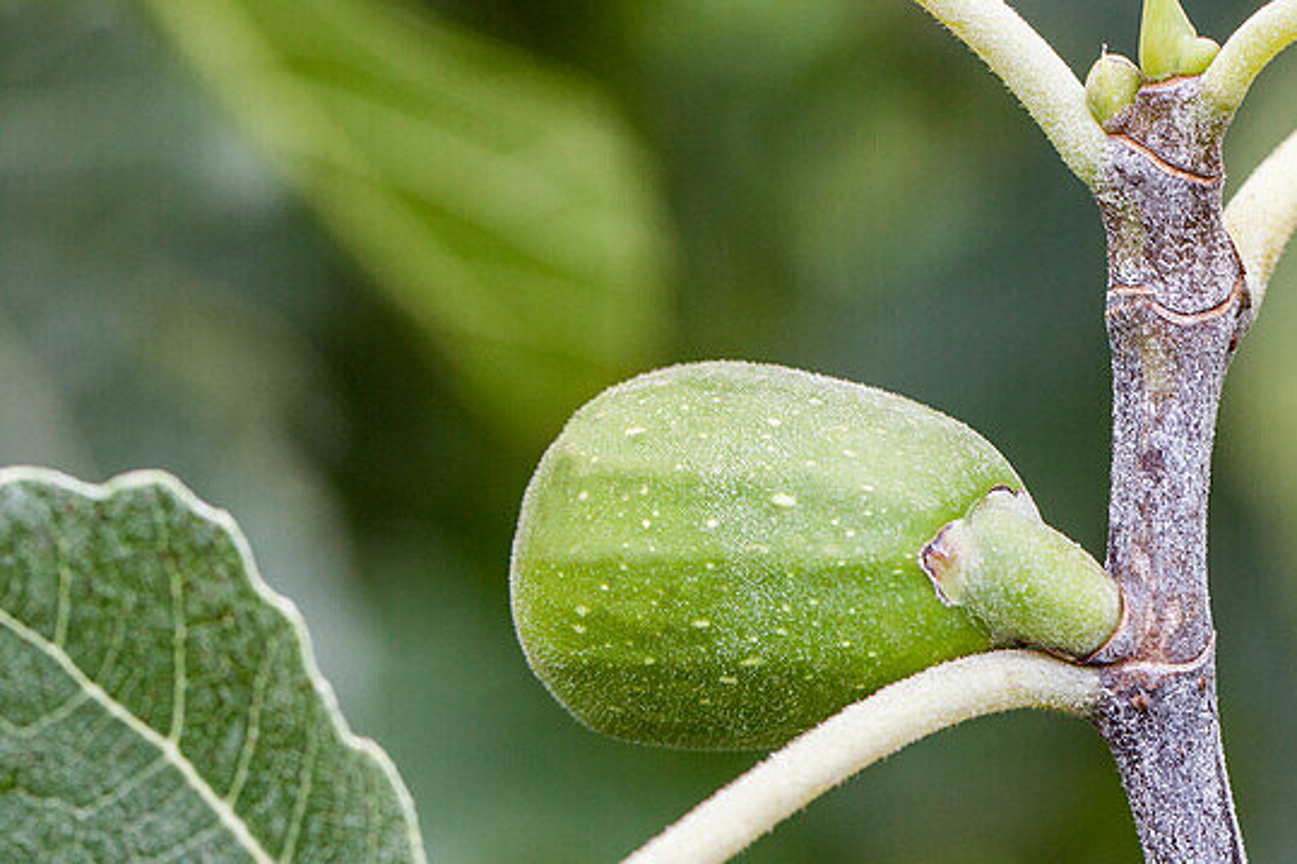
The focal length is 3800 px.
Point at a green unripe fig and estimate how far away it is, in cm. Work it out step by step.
Position in the image: (756, 554)
Opposite edges: (508, 576), (1079, 549)
Apparent size = sqrt((1079 - 508)^2 + (576 - 549)^2) = 572 px
Physical size ≈ 4.7 cm
Depth = focal length * physical size / apparent size = 3800 * 4.7 / 572 = 31.2 cm
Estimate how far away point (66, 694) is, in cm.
31.4
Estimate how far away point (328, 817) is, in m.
0.316
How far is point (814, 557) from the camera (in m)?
0.309
